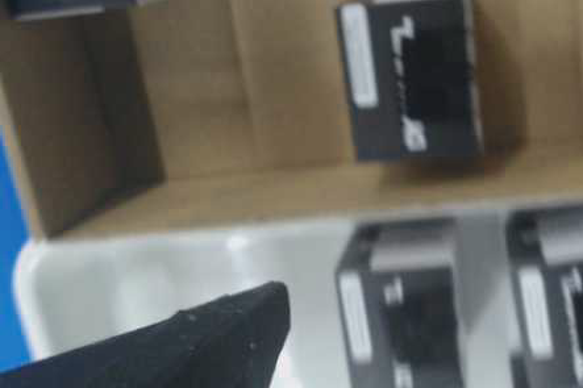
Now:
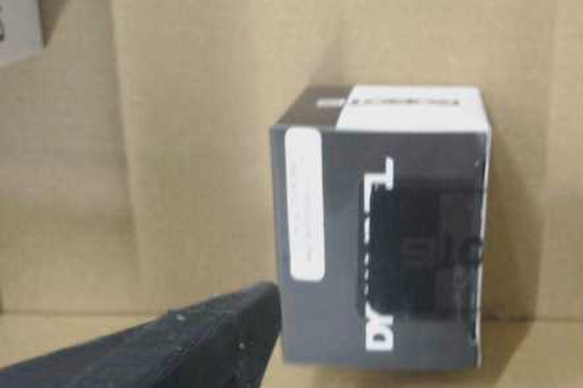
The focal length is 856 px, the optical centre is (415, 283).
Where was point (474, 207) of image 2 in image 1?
[464, 42]
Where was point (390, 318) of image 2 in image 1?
[421, 126]
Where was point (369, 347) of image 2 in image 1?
[411, 148]
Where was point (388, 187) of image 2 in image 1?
[408, 36]
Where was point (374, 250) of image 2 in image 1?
[405, 79]
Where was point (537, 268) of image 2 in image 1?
[524, 104]
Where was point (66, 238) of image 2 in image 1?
[204, 120]
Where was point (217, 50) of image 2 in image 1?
out of view
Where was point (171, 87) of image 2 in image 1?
[265, 6]
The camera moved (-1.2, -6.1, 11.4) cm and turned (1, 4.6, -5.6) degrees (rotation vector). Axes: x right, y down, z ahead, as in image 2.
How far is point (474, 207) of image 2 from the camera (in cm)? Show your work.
Match in image 1: (464, 42)
Lens distortion: small
Corrected for the turn = (464, 42) rotated by (-1, -4.6, 5.6) degrees = (418, 61)
Parallax in y = 61 − 207 = -146 px
Pixels from centre = 61 − 283 = -222 px
Depth = (focal length × move down − pixels from centre × move ahead) / parallax = (856 × (-6.1) − (-222) × 11.4) / (-146) = (-5221.6 − (-2530.8)) / (-146) = -2690.8 / (-146) = 18.4 cm
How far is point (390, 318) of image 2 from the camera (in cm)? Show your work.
Match in image 1: (421, 126)
Lens distortion: small
Corrected for the turn = (421, 126) rotated by (-1, -4.6, 5.6) degrees = (367, 139)
Parallax in y = 139 − 318 = -179 px
Pixels from centre = 139 − 283 = -144 px
Depth = (focal length × move down − pixels from centre × move ahead) / parallax = (856 × (-6.1) − (-144) × 11.4) / (-179) = (-5221.6 − (-1641.6)) / (-179) = -3580 / (-179) = 20.0 cm
